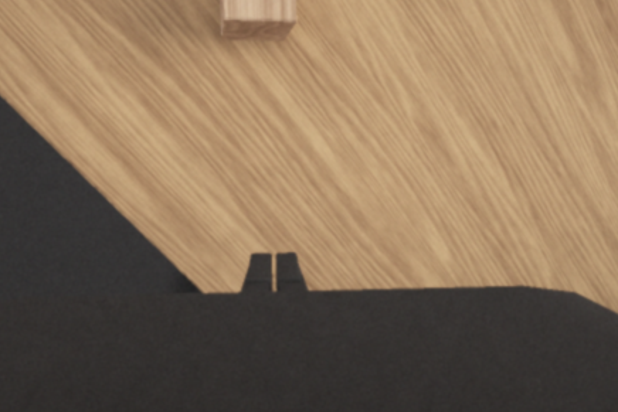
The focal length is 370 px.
1. For alignment with the spot at pixel column 424, row 65, is a rightward move of the end effector required? Yes or no?
Yes.
2. To line the hand up with the spot at pixel column 381, row 119, how far left or right, and how far up or down in cm?
Right 7.7 centimetres and up 4.8 centimetres.
3. Guess how far the spot at pixel column 381, row 119 is from the lens. Answer in cm.
About 25.8 centimetres.
